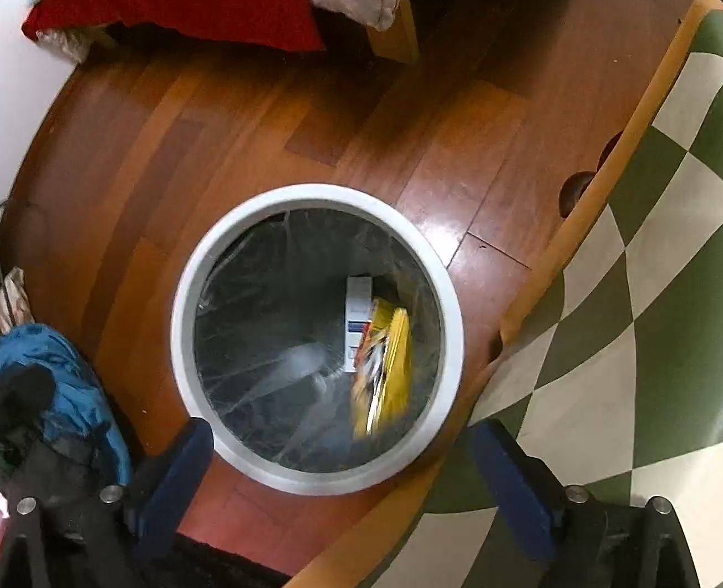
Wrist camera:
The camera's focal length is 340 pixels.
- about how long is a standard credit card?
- a standard credit card is about 8.6 cm long.
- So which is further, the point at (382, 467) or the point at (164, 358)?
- the point at (164, 358)
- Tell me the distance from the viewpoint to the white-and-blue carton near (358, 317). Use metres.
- about 0.458 m
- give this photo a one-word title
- trash
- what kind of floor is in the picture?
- it's a shiny reddish-brown wooden floor.
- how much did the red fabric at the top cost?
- can't tell from the photo
